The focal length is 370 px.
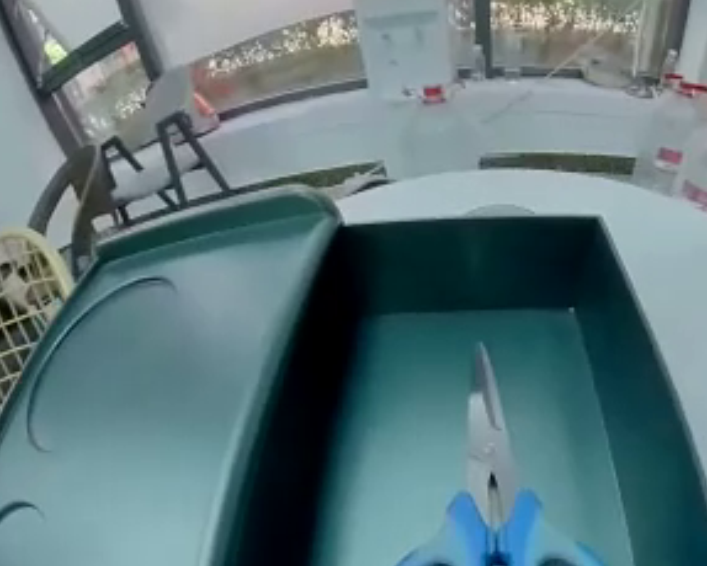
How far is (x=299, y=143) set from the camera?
2185 millimetres

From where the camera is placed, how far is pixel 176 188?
5.384ft

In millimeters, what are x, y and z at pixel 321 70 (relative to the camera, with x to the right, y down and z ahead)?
(-242, -1243, 2270)

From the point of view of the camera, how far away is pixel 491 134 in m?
1.88

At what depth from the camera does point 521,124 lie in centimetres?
180.2

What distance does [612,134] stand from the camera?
165.7cm

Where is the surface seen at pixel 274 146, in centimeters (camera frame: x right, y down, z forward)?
(-44.9, -75.3, 221.9)

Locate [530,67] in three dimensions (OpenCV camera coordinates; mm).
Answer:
(850, -1239, 1874)

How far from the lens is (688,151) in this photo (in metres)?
1.06

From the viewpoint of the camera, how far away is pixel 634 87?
5.213ft

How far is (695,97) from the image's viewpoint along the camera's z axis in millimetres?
1159

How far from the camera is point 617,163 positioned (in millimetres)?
1726
